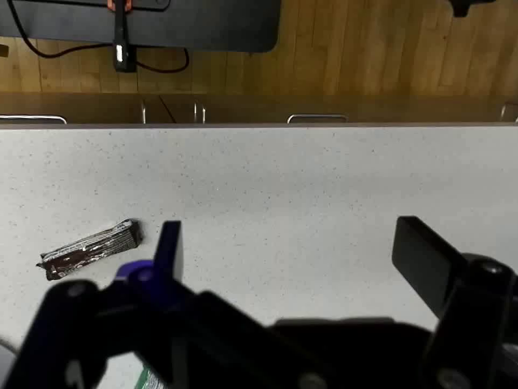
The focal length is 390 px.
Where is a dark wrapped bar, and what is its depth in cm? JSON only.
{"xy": [89, 250], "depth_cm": 47.2}
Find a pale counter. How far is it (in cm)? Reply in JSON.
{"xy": [254, 173], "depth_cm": 51.2}
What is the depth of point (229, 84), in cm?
142.3
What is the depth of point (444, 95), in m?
1.636
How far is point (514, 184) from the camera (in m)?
0.605
